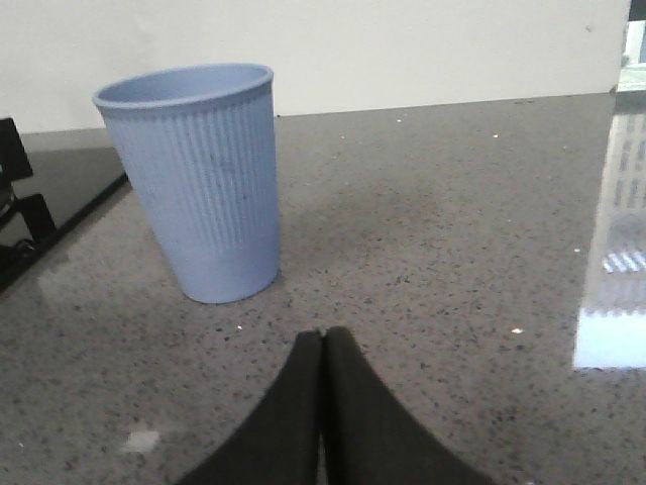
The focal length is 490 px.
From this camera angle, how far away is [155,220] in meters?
0.236

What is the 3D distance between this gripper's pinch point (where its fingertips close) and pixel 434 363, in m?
0.100

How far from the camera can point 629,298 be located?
0.751 ft

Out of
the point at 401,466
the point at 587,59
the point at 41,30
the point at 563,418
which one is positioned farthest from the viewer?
the point at 41,30

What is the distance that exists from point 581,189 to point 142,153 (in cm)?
27.6

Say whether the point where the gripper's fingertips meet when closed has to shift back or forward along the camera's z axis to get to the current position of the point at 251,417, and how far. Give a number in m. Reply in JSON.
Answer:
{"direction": "back", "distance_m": 0.040}

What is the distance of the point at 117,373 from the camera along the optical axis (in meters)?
0.219

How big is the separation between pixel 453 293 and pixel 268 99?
0.128 m

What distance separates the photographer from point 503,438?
0.561 feet

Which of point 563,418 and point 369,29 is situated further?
point 369,29

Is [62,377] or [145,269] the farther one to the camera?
[145,269]

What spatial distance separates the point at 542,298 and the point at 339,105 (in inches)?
14.78

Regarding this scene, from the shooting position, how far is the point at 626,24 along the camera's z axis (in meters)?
0.485

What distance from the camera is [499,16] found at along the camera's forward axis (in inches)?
19.56

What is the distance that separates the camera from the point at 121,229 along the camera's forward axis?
0.349 meters

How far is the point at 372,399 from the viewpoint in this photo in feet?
0.269

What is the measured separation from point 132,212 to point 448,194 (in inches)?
9.20

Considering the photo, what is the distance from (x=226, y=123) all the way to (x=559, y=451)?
0.567 feet

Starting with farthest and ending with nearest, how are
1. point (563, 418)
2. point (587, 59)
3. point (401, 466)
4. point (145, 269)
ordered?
point (587, 59), point (145, 269), point (563, 418), point (401, 466)

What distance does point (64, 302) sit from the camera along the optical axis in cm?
27.4

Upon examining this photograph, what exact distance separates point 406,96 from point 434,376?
0.404 metres

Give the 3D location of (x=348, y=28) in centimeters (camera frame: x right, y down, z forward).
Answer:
(2.3, -21.3, 52.2)

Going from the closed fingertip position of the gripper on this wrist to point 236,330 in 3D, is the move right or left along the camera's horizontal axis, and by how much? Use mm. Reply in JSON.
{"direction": "left", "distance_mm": 44}

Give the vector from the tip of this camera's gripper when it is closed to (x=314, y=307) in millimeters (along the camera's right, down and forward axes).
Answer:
(-7, 6, 129)

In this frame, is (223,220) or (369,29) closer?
(223,220)

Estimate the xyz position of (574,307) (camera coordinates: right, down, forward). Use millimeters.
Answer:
(113, 34, 227)

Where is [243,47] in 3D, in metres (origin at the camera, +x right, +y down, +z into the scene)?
(-0.090, -0.199, 0.539)
